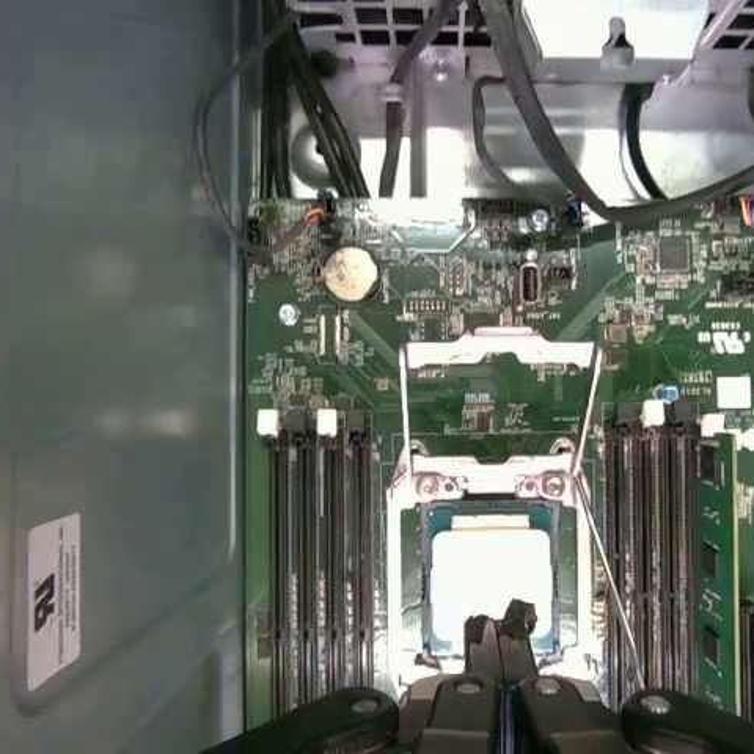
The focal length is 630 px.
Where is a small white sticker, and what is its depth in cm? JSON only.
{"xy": [55, 542], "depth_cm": 12.2}
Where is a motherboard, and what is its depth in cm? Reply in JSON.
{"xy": [547, 407], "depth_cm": 23.7}
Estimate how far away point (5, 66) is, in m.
0.111
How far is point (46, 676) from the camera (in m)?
0.118
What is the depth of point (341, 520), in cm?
23.1
